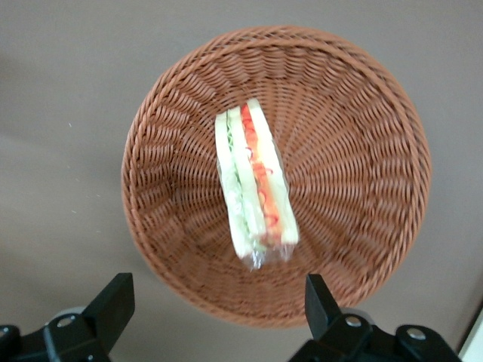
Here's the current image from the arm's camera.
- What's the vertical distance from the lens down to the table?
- 12.8 inches
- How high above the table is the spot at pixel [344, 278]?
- 1.5 inches
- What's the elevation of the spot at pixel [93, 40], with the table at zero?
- 0.0 inches
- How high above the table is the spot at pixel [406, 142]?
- 2.0 inches
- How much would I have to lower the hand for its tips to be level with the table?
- 6.9 inches
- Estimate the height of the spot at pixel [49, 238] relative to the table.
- 0.0 inches
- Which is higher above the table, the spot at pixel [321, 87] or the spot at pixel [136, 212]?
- the spot at pixel [136, 212]
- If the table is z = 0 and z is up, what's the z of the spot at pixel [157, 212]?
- 1.2 inches
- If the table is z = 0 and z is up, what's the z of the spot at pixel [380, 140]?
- 1.0 inches
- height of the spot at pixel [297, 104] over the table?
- 0.6 inches
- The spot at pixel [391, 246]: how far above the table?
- 2.0 inches
